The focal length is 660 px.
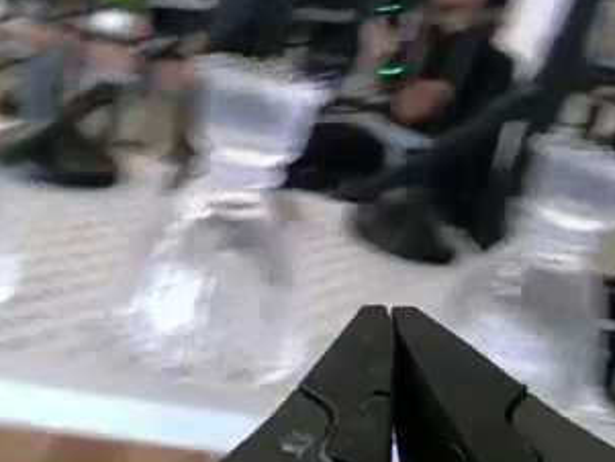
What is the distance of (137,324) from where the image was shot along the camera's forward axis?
22.1cm

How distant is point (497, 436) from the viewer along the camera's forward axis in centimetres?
6.4

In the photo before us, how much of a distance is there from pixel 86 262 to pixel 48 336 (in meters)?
0.053

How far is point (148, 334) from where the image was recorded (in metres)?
0.217

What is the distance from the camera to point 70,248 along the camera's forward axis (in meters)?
0.258

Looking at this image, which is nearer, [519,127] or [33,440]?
[33,440]

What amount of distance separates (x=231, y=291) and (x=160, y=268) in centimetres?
3.0

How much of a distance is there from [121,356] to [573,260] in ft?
0.561

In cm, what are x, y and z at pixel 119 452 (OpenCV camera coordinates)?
(-10.6, 12.5, 37.5)

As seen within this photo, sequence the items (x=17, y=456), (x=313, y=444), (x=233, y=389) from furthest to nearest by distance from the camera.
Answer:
(x=17, y=456), (x=233, y=389), (x=313, y=444)

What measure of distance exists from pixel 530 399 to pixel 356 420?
2.0 centimetres

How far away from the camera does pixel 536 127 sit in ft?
2.479

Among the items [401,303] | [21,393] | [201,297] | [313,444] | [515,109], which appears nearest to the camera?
[313,444]

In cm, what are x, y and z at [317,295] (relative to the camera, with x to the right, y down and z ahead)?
(0.4, 2.7, 27.6)

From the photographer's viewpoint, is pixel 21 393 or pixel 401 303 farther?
pixel 401 303

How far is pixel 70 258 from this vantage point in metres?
0.250

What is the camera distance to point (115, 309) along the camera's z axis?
0.738 feet

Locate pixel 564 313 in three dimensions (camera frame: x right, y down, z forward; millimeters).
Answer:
(103, 33, 260)

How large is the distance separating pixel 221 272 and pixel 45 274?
65 mm

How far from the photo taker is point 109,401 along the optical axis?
0.608ft

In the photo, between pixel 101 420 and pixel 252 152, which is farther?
pixel 252 152

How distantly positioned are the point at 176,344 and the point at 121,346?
18 mm

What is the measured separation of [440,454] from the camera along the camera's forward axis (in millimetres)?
73
